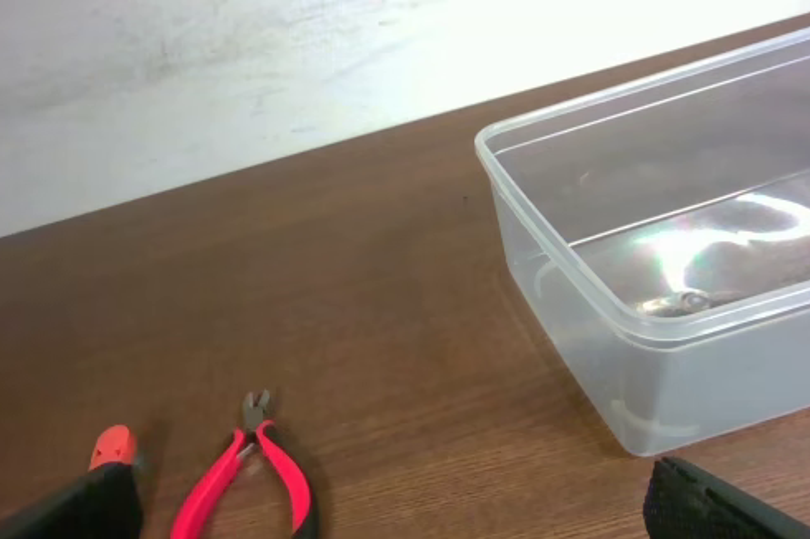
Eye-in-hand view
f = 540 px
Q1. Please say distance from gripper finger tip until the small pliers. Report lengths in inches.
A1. It's 8.6 in.

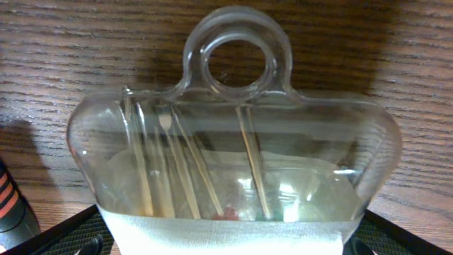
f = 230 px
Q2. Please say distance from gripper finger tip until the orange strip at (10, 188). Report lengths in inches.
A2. It's 3.2 in.

